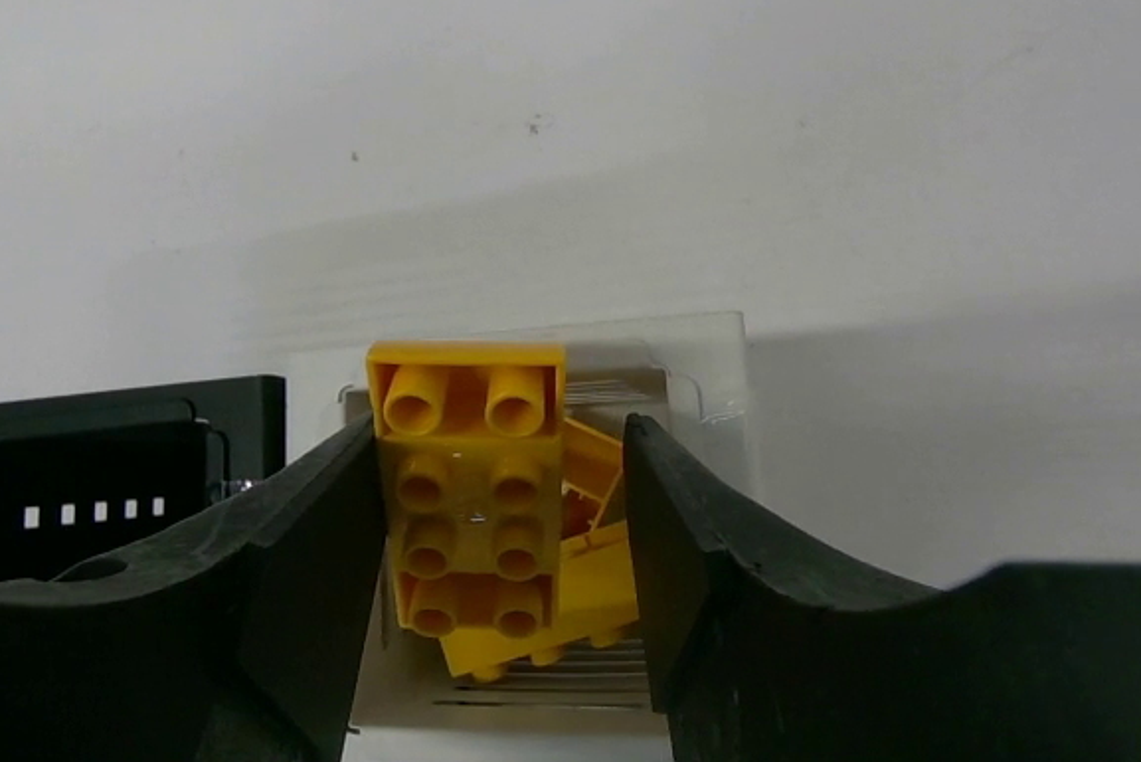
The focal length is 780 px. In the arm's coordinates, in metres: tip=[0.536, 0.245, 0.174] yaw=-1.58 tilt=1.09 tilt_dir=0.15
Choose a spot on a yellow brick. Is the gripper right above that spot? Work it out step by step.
Yellow brick: pixel (469, 499)
Where the gripper would land: (504, 434)
Gap right in the image: about -0.003 m
Gap up in the image: about -0.013 m
Image right, in the arm's axes = (cos(yaw), sin(yaw)) = (cos(-1.58), sin(-1.58)) = (-0.009, -1.000)
Image up, in the arm's axes = (-sin(yaw), cos(yaw)) = (1.000, -0.009)
Move = gap right * image right + gap up * image up = -0.003 * (-0.009, -1.000) + (-0.013) * (1.000, -0.009) = (-0.013, 0.003) m
Goal = tip + move = (0.536, 0.245) + (-0.013, 0.003) = (0.523, 0.248) m
Distance to move = sqrt((-0.013)^2 + 0.003^2) = 0.013 m
Lined up (within 0.02 m)? 0.013 < 0.02, so yes
